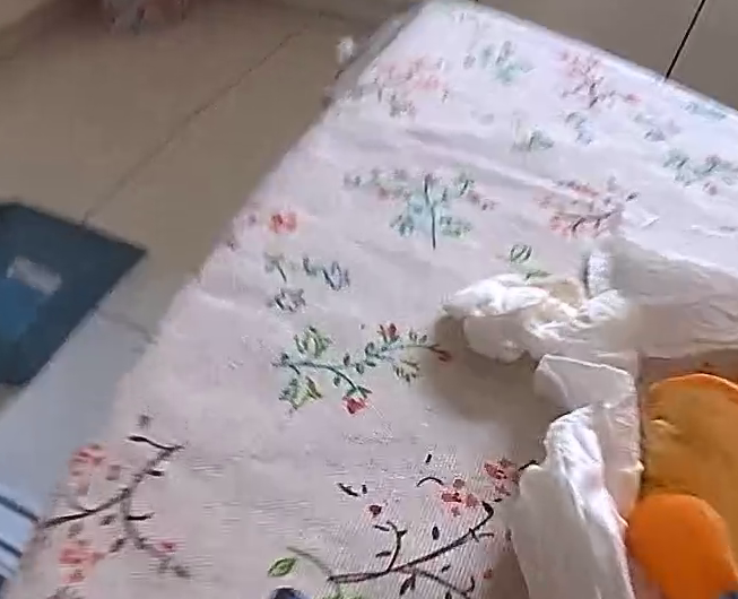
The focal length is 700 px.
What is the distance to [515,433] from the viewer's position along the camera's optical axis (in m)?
0.196

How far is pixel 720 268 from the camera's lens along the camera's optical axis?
22.7 centimetres

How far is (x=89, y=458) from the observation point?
0.563 feet

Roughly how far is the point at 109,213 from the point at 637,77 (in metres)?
0.707

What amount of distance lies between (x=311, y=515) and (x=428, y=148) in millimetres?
168

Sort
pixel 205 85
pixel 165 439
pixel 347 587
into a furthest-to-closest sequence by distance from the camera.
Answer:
pixel 205 85
pixel 165 439
pixel 347 587

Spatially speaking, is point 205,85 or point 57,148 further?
point 205,85

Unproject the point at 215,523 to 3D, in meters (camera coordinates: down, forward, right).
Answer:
(0.054, 0.164, -0.040)

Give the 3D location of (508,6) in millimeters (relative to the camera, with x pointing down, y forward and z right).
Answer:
(-544, 1181, 228)

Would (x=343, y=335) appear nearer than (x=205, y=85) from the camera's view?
Yes

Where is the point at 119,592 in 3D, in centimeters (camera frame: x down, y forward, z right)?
(6.6, 14.8, -6.2)

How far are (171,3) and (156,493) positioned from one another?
49.03 inches

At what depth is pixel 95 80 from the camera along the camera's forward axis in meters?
1.095

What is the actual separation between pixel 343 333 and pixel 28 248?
0.736 m

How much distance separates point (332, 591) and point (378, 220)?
0.135 m

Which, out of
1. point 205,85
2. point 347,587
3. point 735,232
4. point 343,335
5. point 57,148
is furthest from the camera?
point 205,85

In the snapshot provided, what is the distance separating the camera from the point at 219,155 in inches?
38.61

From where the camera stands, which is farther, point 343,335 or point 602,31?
point 602,31

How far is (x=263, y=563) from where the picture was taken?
6.25 inches

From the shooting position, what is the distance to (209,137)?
39.68 inches

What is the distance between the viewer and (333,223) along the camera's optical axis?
0.803ft

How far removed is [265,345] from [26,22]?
1.235m

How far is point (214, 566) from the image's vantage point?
0.513 ft
